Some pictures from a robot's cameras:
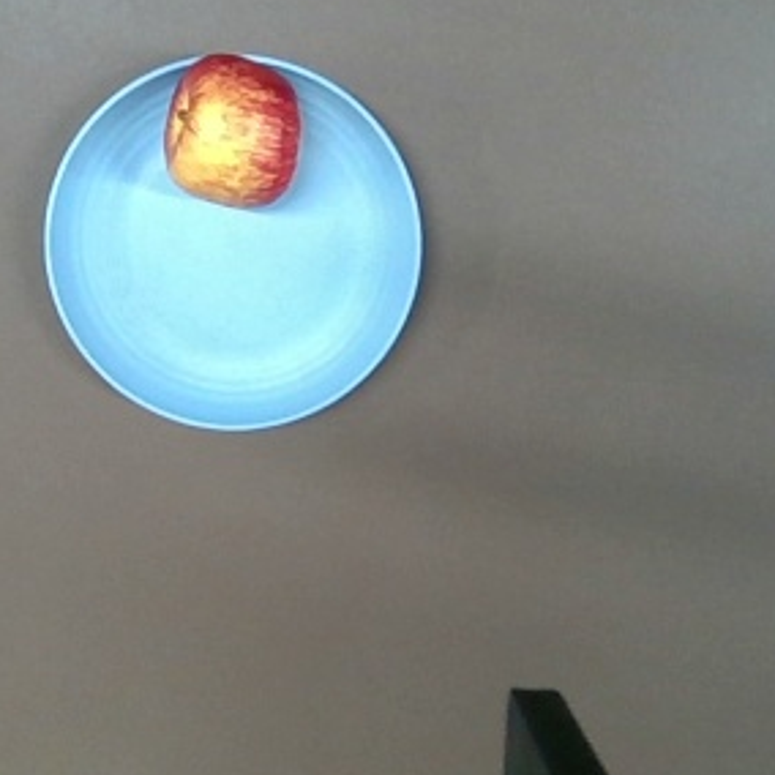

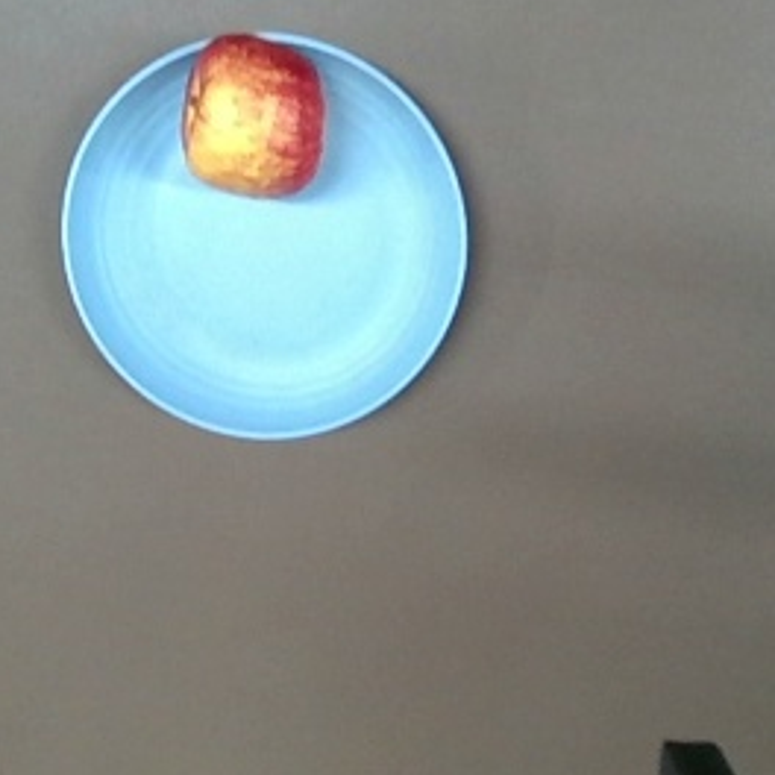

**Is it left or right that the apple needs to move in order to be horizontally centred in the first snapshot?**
right

